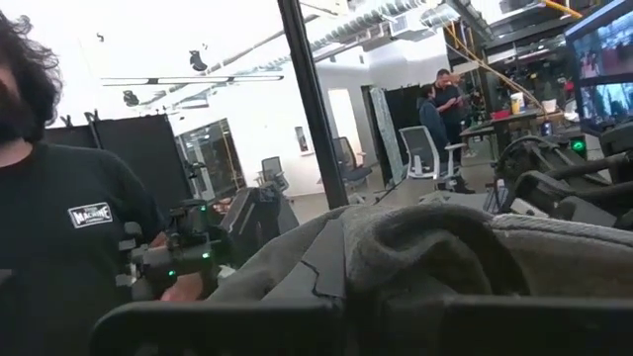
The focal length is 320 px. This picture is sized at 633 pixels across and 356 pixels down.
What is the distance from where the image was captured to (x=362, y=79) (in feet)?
17.945

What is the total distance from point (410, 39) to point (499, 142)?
2.599 metres

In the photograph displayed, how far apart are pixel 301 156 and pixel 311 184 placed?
0.508 meters

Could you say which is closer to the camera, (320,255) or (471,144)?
(320,255)

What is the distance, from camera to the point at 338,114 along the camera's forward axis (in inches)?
220.39

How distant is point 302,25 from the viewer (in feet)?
2.097

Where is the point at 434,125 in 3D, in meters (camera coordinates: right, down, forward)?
(1.554, -0.706, 4.088)

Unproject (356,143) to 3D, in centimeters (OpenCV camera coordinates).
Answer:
(74.5, -62.6, 551.3)

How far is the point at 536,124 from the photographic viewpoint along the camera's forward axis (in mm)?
3376

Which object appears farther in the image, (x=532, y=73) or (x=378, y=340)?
(x=532, y=73)

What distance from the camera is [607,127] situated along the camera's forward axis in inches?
35.93

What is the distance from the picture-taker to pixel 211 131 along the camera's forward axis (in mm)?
5411

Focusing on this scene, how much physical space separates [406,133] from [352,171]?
3.993 feet

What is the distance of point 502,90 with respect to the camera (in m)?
3.831

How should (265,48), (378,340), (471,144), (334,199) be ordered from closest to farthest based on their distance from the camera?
1. (378,340)
2. (334,199)
3. (471,144)
4. (265,48)

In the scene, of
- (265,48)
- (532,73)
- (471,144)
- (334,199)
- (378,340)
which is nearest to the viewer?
(378,340)

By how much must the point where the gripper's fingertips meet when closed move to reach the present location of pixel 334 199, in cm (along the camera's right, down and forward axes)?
(3.6, 2.2, 57.6)

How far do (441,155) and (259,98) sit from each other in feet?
10.261

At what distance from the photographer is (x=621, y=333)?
36 millimetres

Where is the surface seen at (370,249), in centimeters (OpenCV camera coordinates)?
(1.3, 1.6, 7.5)

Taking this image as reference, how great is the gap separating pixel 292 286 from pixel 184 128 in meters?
5.812

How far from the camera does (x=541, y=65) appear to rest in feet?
14.376

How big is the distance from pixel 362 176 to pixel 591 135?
4.097 meters

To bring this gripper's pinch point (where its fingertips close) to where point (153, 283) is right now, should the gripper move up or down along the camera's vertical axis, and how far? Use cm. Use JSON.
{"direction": "down", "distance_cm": 14.5}

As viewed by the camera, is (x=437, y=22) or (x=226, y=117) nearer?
(x=437, y=22)

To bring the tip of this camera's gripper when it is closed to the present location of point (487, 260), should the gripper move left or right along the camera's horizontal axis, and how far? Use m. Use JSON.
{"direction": "right", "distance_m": 0.036}

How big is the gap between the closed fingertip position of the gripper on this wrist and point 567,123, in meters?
4.094
